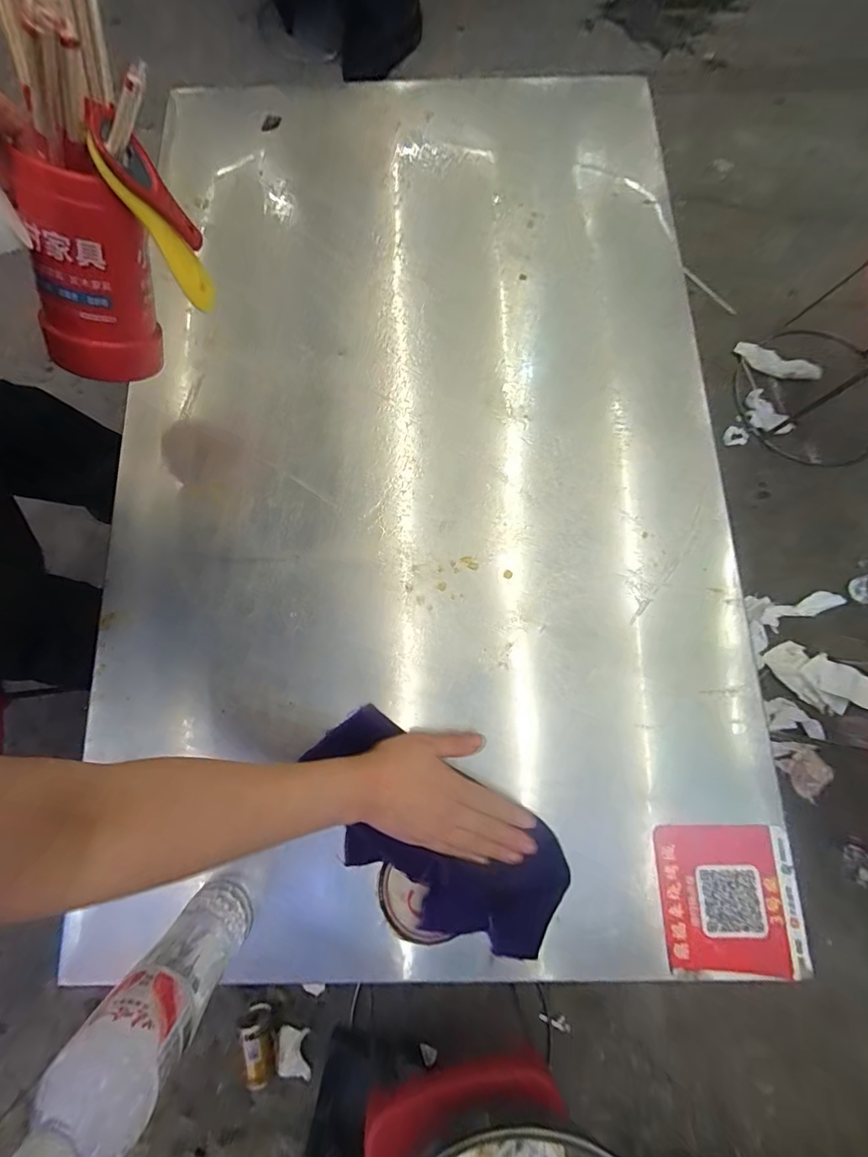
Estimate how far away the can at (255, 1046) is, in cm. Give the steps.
Endpoints: (255, 1003), (261, 1090)
True size ≈ 15.4 cm
Size in the image = √((261 − 255)² + (1090 − 1003)²) = 87 px
Focal length ≈ 440 px
Depth = focal length × true size ÷ size in the image = 440 × 15.4 ÷ 87 = 77.9 cm
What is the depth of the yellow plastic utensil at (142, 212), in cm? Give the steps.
Endpoints: (88, 130), (212, 308)
True size ≈ 17.0 cm
Size in the image = √((212 − 88)² + (308 − 130)²) = 217 px
Depth = focal length × true size ÷ size in the image = 440 × 17.0 ÷ 217 = 34.5 cm
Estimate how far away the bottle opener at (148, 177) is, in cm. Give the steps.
Endpoints: (94, 101), (195, 251)
True size ≈ 13.8 cm
Size in the image = √((195 − 94)² + (251 − 101)²) = 181 px
Depth = focal length × true size ÷ size in the image = 440 × 13.8 ÷ 181 = 33.5 cm
